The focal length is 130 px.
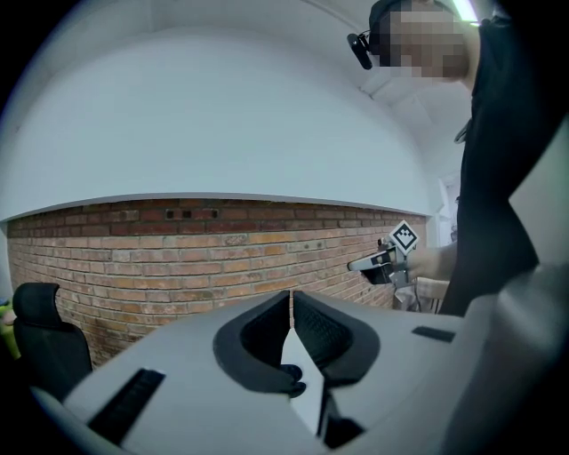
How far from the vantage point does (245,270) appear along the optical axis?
57.7 centimetres

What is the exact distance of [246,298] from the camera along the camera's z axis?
564 millimetres

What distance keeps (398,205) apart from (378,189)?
374mm

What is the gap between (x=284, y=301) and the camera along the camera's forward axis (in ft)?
0.31

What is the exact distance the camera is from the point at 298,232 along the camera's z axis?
0.70 meters

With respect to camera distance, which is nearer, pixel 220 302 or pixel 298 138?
pixel 220 302

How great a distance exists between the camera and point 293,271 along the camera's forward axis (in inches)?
26.47

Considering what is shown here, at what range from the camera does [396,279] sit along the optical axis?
271mm

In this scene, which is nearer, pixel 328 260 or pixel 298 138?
pixel 298 138

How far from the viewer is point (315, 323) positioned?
0.08 m

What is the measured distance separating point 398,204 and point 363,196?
1.895 feet

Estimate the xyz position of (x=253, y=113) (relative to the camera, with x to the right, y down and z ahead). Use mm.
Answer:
(-145, -506, 487)

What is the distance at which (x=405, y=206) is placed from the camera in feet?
3.48

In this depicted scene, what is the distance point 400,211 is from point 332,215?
32.73 inches

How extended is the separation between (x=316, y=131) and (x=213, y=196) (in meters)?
0.62

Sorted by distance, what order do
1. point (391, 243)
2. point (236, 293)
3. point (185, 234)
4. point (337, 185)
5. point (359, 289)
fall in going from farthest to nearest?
point (359, 289)
point (337, 185)
point (236, 293)
point (185, 234)
point (391, 243)

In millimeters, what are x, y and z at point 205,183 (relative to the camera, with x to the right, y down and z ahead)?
(-274, -146, 406)

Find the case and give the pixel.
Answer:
(291, 379)
